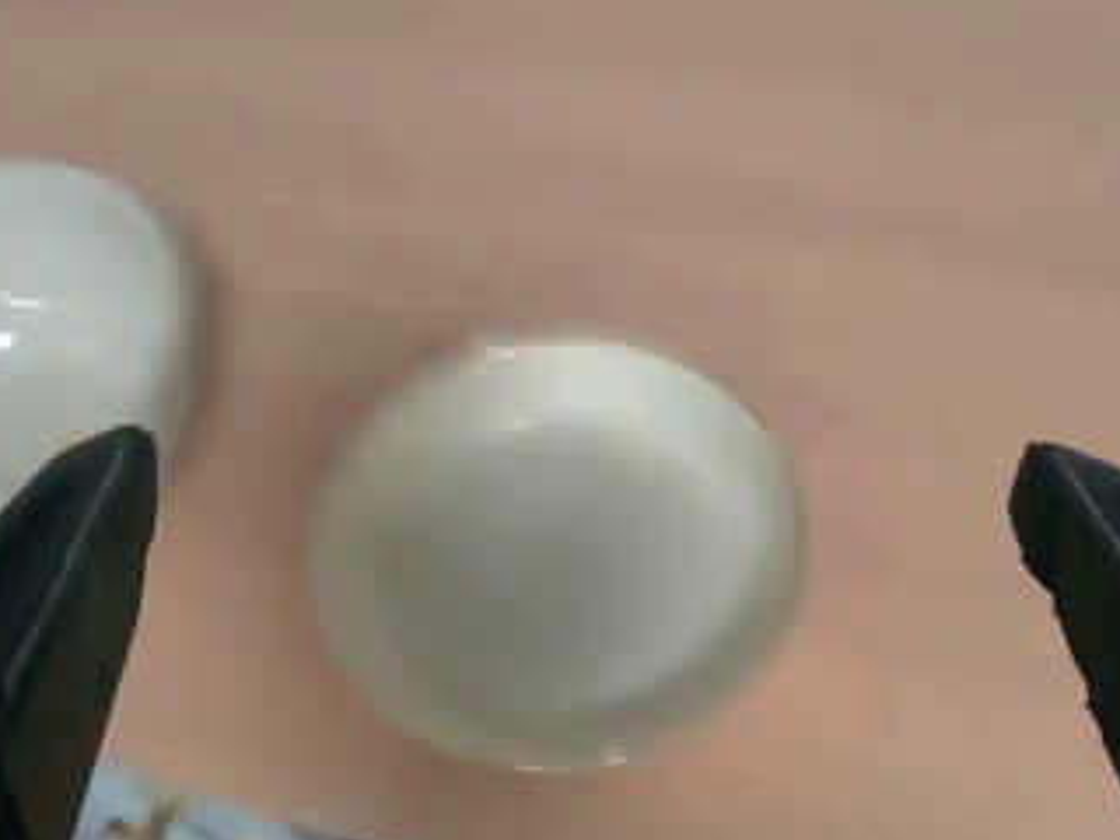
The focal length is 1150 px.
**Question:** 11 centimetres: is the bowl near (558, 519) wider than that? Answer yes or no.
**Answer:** Yes.

